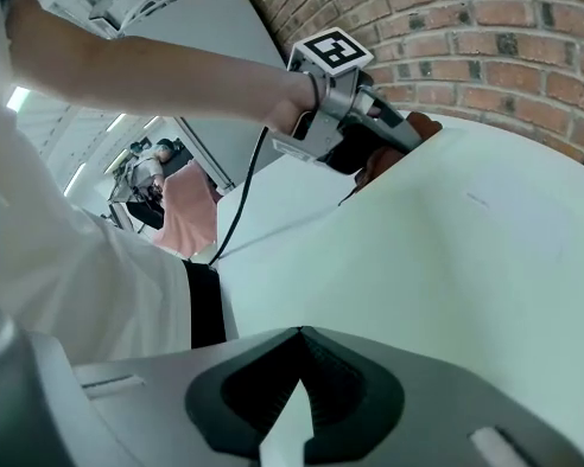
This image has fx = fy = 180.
the cloth @ (423,126) camera depth: 17.6 centimeters
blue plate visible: no
the spot at pixel (166,212) z-depth: 111.3 centimeters
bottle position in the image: no bottle in view
the spot at pixel (264,257) camera distance: 27.0 centimeters
